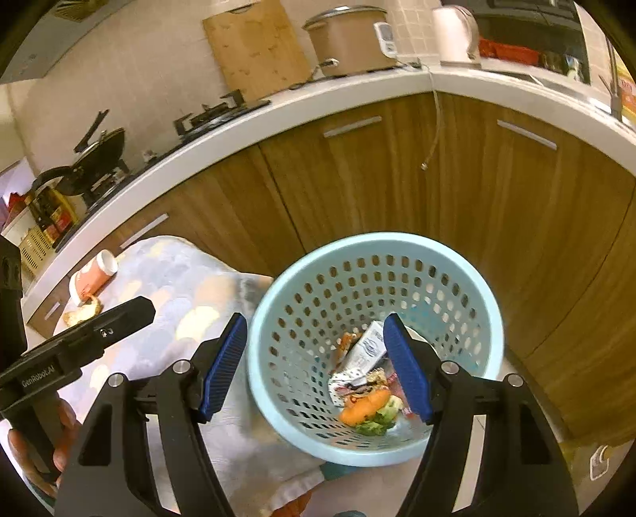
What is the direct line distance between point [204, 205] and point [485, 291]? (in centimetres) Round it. 49 centimetres
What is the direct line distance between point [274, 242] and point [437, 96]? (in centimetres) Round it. 54 centimetres
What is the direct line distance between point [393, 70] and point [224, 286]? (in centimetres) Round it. 67 centimetres
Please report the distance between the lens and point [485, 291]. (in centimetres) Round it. 21 centimetres
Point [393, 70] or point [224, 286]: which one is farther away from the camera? point [393, 70]
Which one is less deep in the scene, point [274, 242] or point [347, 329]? point [347, 329]
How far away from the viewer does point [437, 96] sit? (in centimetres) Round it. 44 centimetres
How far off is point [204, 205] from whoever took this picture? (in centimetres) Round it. 45 centimetres
